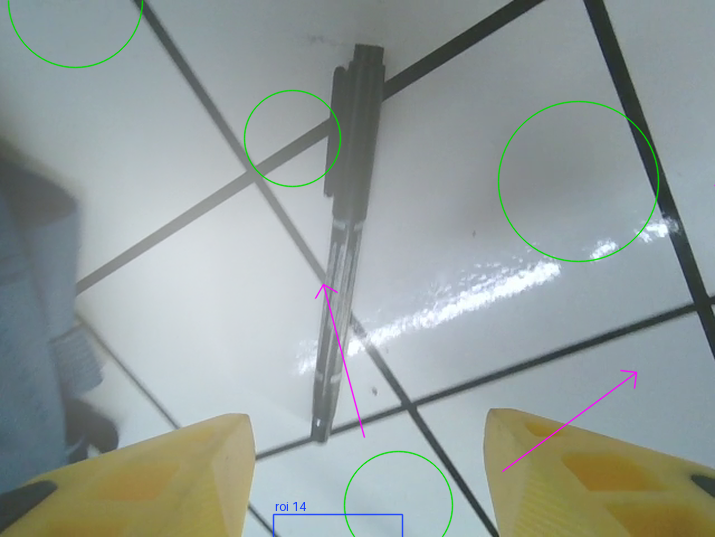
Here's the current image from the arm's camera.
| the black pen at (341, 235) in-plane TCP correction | left: 0.007m, up: 0.023m |
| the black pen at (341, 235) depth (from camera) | 0.135m |
